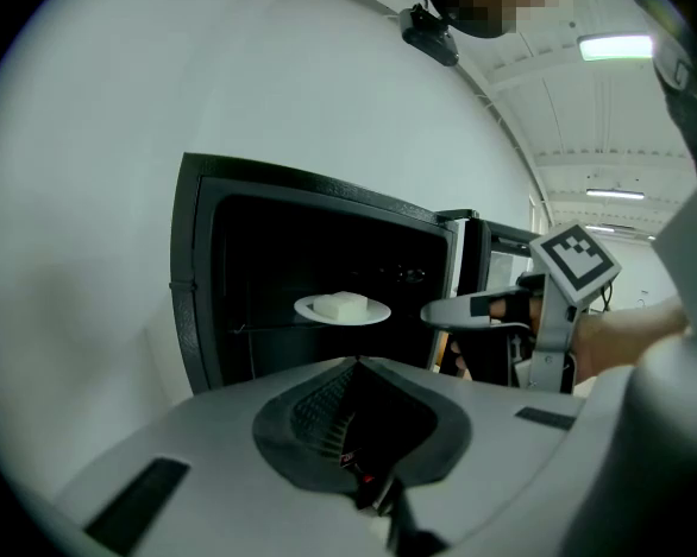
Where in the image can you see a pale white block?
(340,304)

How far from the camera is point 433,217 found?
0.783 feet

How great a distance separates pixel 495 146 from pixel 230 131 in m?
2.213

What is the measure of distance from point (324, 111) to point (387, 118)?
1.091 ft

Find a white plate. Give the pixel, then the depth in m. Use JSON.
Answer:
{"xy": [375, 315], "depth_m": 0.272}

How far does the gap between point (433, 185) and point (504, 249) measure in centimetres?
83.1

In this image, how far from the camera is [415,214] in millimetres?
220

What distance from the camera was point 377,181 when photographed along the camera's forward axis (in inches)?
28.32

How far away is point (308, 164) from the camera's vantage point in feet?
1.923

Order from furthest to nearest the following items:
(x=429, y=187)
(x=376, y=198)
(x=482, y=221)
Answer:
(x=429, y=187), (x=482, y=221), (x=376, y=198)

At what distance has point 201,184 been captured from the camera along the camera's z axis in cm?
11.3

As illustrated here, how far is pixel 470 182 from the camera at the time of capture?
41.52 inches

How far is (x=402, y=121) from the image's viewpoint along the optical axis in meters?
0.723

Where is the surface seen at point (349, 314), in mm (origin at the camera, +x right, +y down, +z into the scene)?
(1, 54, 268)

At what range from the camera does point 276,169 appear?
0.138 metres

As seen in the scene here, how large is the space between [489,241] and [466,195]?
3.797 ft

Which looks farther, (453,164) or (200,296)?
(453,164)

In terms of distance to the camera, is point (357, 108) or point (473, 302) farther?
point (357, 108)

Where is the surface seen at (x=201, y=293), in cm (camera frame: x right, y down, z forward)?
(-12.7, 1.4, 13.2)
